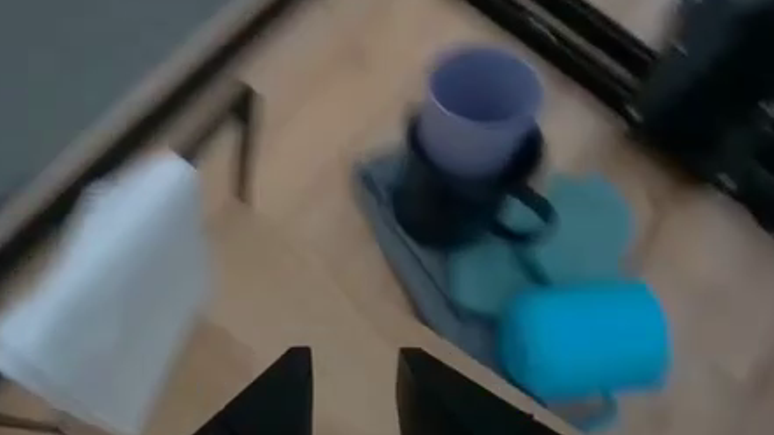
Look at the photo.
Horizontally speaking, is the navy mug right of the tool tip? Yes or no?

Yes

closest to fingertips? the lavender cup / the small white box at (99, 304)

The small white box

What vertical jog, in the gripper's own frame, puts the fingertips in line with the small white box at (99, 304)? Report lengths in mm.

Down: 39 millimeters

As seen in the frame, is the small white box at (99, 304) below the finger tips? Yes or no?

No

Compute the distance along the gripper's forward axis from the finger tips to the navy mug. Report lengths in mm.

316 millimeters

